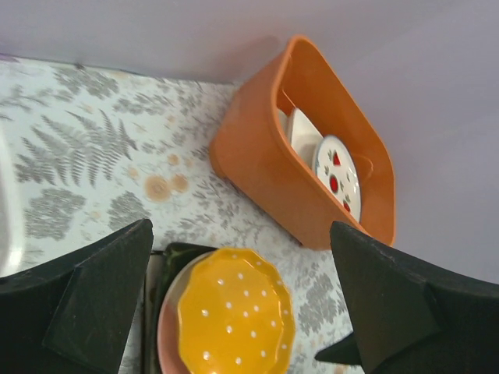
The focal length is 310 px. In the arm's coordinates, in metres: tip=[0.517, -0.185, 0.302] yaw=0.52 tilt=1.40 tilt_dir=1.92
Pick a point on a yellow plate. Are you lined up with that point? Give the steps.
Yellow plate: pixel (236, 321)
Where the gripper would land if lowered straight down: (63, 284)
Error right in the picture ≈ 0.208 m
Error up in the picture ≈ -0.029 m
Picture right, in the arm's axes = (cos(yaw), sin(yaw)) = (cos(0.52), sin(0.52)) = (0.868, 0.497)
Picture up, in the arm's axes = (-sin(yaw), cos(yaw)) = (-0.497, 0.868)
Move = error right × picture right + error up × picture up = 0.208 × (0.868, 0.497) + (-0.029) × (-0.497, 0.868) = (0.195, 0.078) m
New position = tip + move = (0.517, -0.185) + (0.195, 0.078) = (0.712, -0.107) m
Length of the move = √(0.195² + 0.078²) = 0.210 m
Lined up (within 0.02 m)? 0.210 ≥ 0.02, so no
